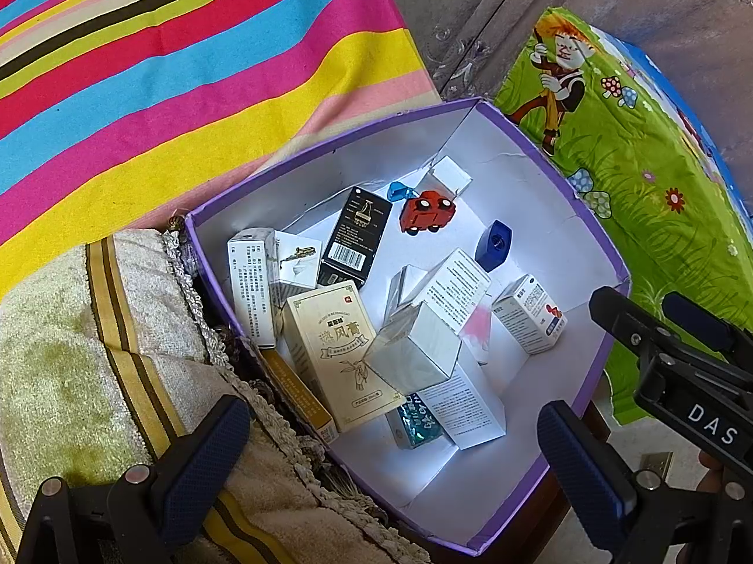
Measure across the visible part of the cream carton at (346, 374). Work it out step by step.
Physical size ≈ 9.3 cm
Opposite edges: (310, 290), (366, 420)
Size in the image = sqrt((366 - 310)^2 + (420 - 290)^2) = 142 px
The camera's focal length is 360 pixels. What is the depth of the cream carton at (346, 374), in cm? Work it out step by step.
Depth = focal length * physical size / size in the image = 360 * 9.3 / 142 = 23.6 cm
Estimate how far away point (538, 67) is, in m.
0.46
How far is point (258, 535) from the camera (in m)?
0.07
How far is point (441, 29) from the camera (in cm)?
79.6
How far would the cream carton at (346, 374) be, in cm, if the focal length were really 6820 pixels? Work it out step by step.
Depth = focal length * physical size / size in the image = 6820 * 9.3 / 142 = 446.7 cm
